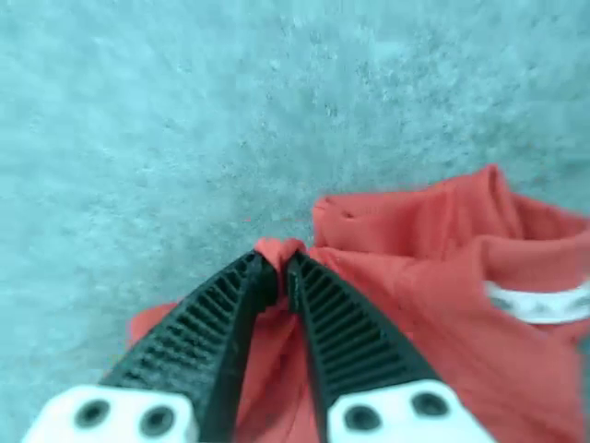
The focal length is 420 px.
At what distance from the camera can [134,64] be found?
205 mm

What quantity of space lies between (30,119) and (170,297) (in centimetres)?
11.8

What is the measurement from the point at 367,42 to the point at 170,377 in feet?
0.516

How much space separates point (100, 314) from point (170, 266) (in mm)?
41

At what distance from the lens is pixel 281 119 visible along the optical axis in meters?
0.189

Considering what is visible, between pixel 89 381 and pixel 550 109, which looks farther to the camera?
pixel 89 381

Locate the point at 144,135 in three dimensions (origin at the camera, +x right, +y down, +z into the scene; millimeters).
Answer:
(-70, -38, 201)

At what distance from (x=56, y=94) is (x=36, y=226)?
67mm

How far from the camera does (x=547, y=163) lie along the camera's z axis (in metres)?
0.165

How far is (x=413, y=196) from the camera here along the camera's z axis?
0.163 meters

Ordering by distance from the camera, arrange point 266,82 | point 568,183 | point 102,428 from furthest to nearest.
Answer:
point 266,82 → point 568,183 → point 102,428

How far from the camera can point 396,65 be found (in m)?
0.180

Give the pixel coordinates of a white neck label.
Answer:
(544, 299)

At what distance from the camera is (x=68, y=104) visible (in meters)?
0.211

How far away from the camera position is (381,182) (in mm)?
178

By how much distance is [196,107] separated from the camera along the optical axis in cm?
19.7

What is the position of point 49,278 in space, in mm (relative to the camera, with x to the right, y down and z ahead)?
(-117, 31, 204)

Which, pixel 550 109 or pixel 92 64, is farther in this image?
pixel 92 64

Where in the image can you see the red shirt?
(442, 278)
